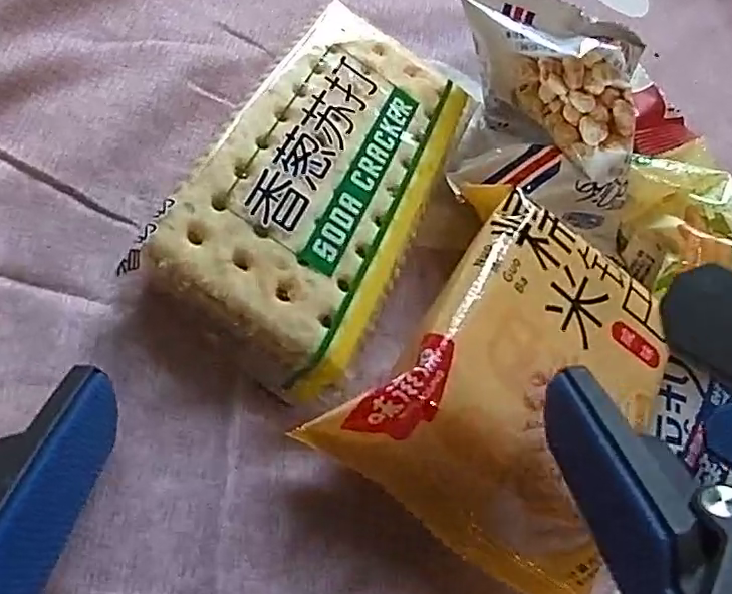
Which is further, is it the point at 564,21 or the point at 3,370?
the point at 564,21

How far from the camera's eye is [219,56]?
16.1 centimetres

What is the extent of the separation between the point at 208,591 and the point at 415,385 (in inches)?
2.43

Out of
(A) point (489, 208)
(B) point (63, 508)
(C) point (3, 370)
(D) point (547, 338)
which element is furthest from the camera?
(A) point (489, 208)

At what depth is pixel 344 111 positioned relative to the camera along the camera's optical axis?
0.154 m

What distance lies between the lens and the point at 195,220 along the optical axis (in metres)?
0.129

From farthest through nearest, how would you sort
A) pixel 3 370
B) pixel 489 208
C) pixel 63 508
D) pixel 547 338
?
pixel 489 208, pixel 547 338, pixel 3 370, pixel 63 508

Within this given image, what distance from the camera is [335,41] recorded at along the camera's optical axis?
0.161 metres

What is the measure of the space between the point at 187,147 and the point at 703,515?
0.451 feet

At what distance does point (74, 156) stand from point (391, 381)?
9.1 centimetres

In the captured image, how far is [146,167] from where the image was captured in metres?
0.142

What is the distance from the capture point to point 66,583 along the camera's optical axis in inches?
4.11

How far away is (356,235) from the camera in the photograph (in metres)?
0.144

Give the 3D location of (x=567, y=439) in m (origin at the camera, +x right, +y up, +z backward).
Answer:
(0.036, -0.026, -0.105)

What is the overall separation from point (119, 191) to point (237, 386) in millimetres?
54

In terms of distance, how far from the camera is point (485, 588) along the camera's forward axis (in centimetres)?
14.2

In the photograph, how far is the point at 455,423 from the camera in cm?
12.2

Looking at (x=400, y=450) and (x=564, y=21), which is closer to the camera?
(x=400, y=450)

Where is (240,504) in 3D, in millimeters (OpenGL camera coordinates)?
(-26, -45, -126)

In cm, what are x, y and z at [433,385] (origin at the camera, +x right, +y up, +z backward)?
(1.3, -1.8, -12.2)

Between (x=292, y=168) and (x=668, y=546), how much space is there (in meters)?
0.112

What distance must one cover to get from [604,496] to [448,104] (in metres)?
0.121
